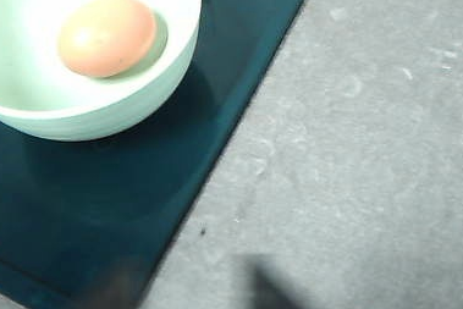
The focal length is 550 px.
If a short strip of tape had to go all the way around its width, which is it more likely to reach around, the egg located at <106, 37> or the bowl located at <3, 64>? The egg.
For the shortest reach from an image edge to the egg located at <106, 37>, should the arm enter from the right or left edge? Left.
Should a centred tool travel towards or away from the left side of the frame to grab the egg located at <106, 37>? Towards.
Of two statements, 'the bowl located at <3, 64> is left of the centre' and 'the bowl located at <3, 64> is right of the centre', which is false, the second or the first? The second.
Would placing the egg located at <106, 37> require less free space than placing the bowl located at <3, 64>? Yes.
